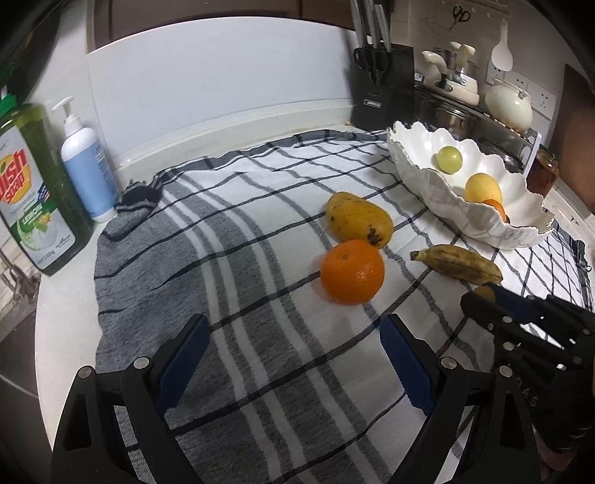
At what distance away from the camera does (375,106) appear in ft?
1.316

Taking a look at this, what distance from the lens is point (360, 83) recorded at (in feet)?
1.298

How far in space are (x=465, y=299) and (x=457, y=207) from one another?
9.7cm

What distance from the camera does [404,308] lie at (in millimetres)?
164

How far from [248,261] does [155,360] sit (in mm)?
132

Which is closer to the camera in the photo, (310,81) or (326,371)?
(326,371)

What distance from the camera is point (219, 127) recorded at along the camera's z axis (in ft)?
1.085

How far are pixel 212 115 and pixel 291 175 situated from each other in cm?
18.7

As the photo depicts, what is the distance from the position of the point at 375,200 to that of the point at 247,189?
15.7 cm

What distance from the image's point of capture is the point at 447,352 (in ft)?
0.444

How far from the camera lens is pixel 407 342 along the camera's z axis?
0.270 feet

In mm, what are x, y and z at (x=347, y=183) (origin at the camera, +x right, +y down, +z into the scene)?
(68, -90, 283)

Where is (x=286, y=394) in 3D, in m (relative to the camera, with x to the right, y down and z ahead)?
(-0.005, 0.088, 0.123)

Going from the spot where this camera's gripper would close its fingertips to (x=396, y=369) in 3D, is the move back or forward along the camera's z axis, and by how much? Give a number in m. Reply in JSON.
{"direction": "back", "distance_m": 0.043}

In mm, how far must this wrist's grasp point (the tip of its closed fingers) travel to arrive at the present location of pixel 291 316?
33

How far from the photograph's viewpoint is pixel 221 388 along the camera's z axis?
123 mm

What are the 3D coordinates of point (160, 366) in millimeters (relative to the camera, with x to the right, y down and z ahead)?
(-49, 41, 65)

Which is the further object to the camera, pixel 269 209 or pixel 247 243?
pixel 269 209

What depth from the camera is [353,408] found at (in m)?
0.115

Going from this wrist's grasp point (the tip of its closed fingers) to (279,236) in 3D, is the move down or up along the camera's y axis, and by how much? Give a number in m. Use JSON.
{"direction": "up", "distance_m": 0.050}

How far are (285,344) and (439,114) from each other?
65.2cm

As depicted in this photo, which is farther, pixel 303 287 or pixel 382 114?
pixel 382 114

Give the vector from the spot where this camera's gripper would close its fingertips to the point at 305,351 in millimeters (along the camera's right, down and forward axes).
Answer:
(7, 31, 12)

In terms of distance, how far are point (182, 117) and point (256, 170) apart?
0.163 metres

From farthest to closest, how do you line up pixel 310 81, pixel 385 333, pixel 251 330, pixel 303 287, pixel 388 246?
pixel 310 81 > pixel 388 246 > pixel 303 287 > pixel 251 330 > pixel 385 333

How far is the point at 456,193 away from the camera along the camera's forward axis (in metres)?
0.274

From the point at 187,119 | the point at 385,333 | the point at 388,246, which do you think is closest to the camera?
the point at 385,333
